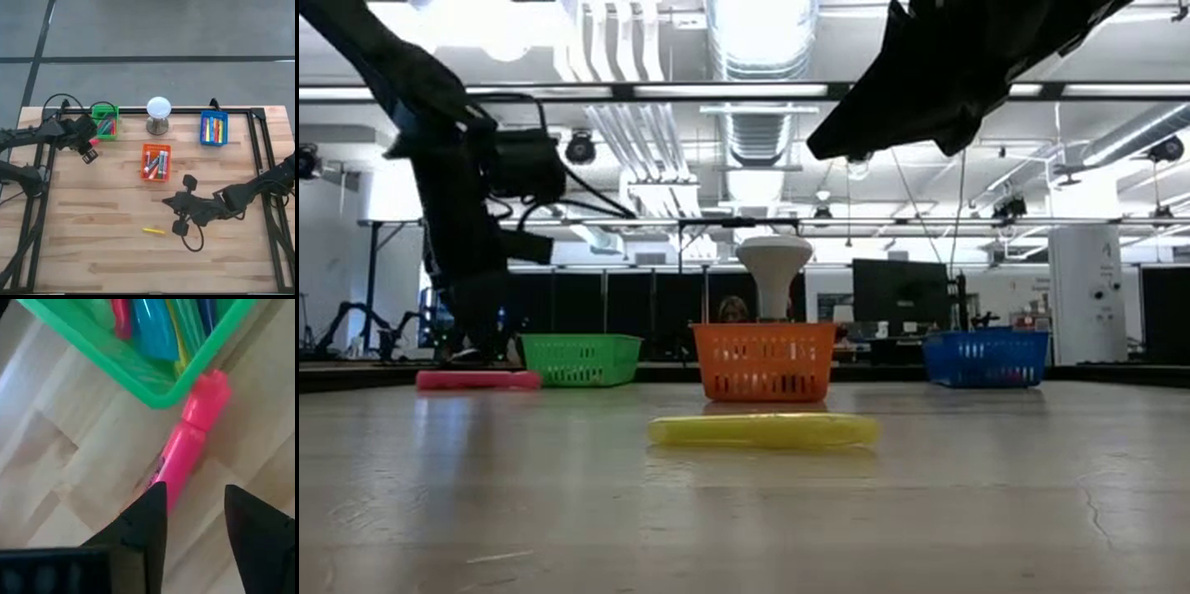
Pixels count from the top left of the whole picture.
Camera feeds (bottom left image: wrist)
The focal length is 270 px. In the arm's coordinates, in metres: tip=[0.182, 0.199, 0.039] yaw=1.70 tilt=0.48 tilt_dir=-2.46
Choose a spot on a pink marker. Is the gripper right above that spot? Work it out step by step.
Pink marker: pixel (191, 436)
Spot straight below the gripper: (208, 489)
Offset right in the image ≈ -0.005 m
Offset up in the image ≈ 0.025 m
Image right, in the arm's axes = (cos(yaw), sin(yaw)) = (cos(1.70), sin(1.70)) = (-0.129, 0.992)
Image up, in the arm's axes = (-sin(yaw), cos(yaw)) = (-0.992, -0.129)
Move = offset right × image right + offset up × image up = -0.005 × (-0.129, 0.992) + 0.025 × (-0.992, -0.129) = (-0.024, -0.008) m
Goal = tip + move = (0.182, 0.199) + (-0.024, -0.008) = (0.158, 0.191) m
Distance to move = √((-0.024)² + (-0.008)²) = 0.025 m
Lined up (within 0.02 m)? 0.025 ≥ 0.02, so no
